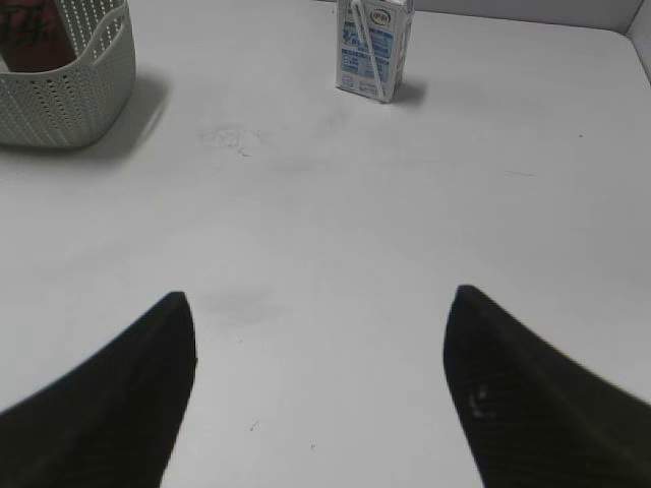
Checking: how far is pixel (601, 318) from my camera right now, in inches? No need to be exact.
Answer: Roughly 15 inches
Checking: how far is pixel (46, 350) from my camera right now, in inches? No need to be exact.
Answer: Roughly 14 inches
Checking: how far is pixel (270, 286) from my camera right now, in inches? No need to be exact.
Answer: Roughly 15 inches
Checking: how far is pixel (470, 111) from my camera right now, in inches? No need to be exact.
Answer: Roughly 21 inches
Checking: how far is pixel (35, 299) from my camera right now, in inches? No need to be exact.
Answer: Roughly 15 inches
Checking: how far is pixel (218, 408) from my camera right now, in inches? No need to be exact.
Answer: Roughly 13 inches
